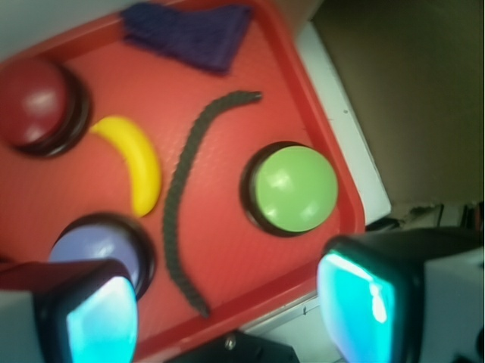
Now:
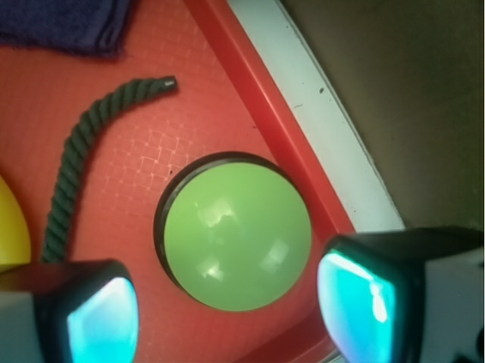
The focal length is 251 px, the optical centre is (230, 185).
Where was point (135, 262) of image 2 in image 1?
[224, 203]
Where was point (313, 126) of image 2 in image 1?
[338, 133]
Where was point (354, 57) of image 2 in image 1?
[369, 94]
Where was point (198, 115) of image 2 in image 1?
[271, 117]
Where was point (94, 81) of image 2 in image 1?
[210, 88]
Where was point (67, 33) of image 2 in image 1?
[200, 56]
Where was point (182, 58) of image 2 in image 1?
[264, 81]
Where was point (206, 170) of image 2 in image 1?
[282, 149]
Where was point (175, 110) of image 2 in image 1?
[257, 113]
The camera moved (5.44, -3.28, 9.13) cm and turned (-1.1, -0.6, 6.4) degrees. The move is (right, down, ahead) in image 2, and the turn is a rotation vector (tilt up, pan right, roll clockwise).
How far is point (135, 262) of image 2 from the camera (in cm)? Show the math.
Match in image 1: (224, 203)
Lens distortion: small
Corrected for the turn = (224, 203) rotated by (1.1, 0.6, -6.4) degrees = (228, 199)
Shift in x = 228 − 135 = 93 px
Pixels from centre = 228 − 230 = -2 px
Depth = (focal length × move right − pixels from centre × move ahead) / shift = (251 × 5.44 − (-2) × 9.13) / 93 = (1365.44 − (-18.26)) / 93 = 1383.7 / 93 = 14.9 cm
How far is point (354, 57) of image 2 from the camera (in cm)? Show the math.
Match in image 1: (369, 94)
Lens distortion: too large to triangulate
Depth ≈ 14.2 cm
